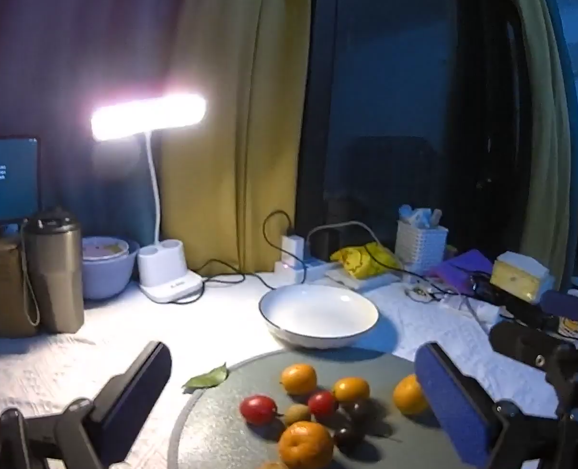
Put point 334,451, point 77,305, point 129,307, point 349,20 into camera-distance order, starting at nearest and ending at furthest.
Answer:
point 334,451 < point 77,305 < point 129,307 < point 349,20

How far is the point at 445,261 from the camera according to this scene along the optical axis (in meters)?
0.611

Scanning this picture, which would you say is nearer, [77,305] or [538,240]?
[77,305]

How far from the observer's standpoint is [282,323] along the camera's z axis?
405 mm

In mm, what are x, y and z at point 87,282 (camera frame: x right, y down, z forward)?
(-310, 66, 372)

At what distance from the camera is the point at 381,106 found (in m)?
0.735

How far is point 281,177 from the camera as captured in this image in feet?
1.802

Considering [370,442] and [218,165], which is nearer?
[370,442]

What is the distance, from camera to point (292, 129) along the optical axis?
0.513 meters

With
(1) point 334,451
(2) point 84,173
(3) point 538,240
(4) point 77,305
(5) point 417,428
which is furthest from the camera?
(3) point 538,240

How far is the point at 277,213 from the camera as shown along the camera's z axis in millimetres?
583

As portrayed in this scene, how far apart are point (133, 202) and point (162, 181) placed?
6.6cm

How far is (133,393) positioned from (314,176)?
62.6 centimetres

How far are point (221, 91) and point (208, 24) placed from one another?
0.430 ft

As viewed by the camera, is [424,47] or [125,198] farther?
[424,47]

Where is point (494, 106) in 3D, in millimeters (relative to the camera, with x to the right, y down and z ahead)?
(814, -535, 882)

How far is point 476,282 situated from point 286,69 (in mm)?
544

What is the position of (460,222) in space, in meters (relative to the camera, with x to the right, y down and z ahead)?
(0.702, -0.065, 1.062)

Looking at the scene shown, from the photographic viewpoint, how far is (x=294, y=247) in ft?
1.895

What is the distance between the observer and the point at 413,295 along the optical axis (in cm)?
52.7

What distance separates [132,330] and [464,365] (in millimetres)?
458

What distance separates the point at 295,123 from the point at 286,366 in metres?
0.404

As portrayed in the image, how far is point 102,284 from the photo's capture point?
391 millimetres
